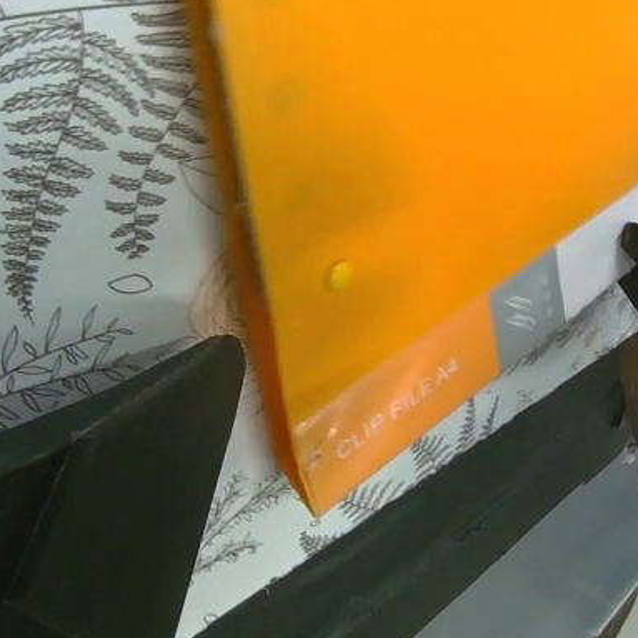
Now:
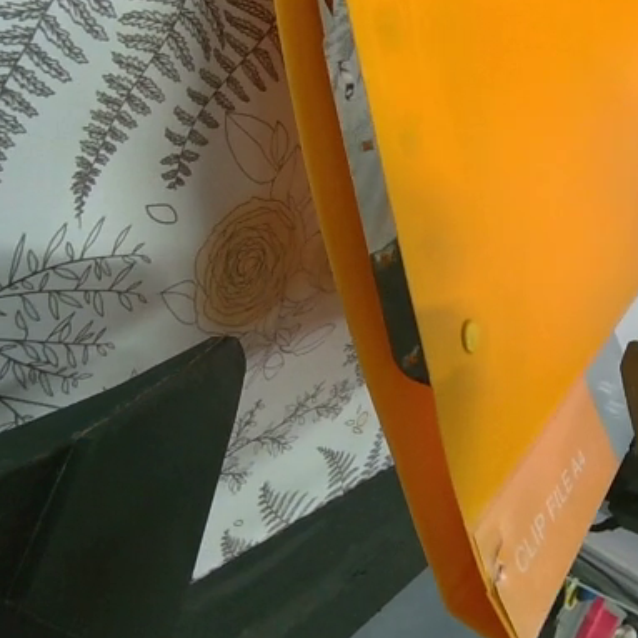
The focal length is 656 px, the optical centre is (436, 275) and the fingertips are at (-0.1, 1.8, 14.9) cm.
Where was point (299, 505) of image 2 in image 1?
[384, 493]
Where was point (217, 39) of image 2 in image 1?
[142, 89]
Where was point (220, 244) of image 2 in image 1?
[215, 293]
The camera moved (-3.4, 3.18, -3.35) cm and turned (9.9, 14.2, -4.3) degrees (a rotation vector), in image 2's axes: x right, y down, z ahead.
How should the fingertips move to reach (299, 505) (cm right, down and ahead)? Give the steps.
Same point in image 1: (384, 493)
Lens distortion: small
With the camera's turn undone = (384, 493) rotated by (-9.9, -14.2, 4.3) degrees = (178, 634)
Shift in y = 634 - 505 = 129 px
Pixels from centre = 634 - 275 = 359 px
Depth = (focal length * move down - pixels from centre * move ahead) / shift = (656 * 3.18 - 359 * (-3.35)) / 129 = (2086.08 - (-1202.65)) / 129 = 3288.73 / 129 = 25.5 cm
Right of the camera = (x - centre x) * depth / focal length = (299 - 436) * 25.5 / 656 = -5.3 cm
Down from the camera = (y - centre y) * depth / focal length = (505 - 275) * 25.5 / 656 = 8.9 cm
From the fingertips = (right, down, depth) - fingertips = (-5.3, 8.9, 25.5) - (-0.1, 1.8, 14.9) = (-5.2, 7.1, 10.6) cm
Between the fingers? no
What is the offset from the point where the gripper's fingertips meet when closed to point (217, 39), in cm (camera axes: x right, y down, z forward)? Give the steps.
Same point in image 1: (142, 89)
Lens distortion: small
With the camera's turn undone = (142, 89) rotated by (-9.9, -14.2, 4.3) degrees = (-52, 158)
Shift in x = -52 - 217 = -269 px
Pixels from centre = -52 - 436 = -488 px
Depth = (focal length * move right - pixels from centre * move ahead) / shift = (656 * (-3.4) - (-488) * (-3.35)) / (-269) = (-2230.4 - 1634.8) / (-269) = -3865.2 / (-269) = 14.4 cm
Right of the camera = (x - centre x) * depth / focal length = (217 - 436) * 14.4 / 656 = -4.8 cm
Down from the camera = (y - centre y) * depth / focal length = (39 - 275) * 14.4 / 656 = -5.2 cm
From the fingertips = (right, down, depth) - fingertips = (-4.8, -5.2, 14.4) - (-0.1, 1.8, 14.9) = (-4.7, -7.0, -0.5) cm
Between the fingers? no
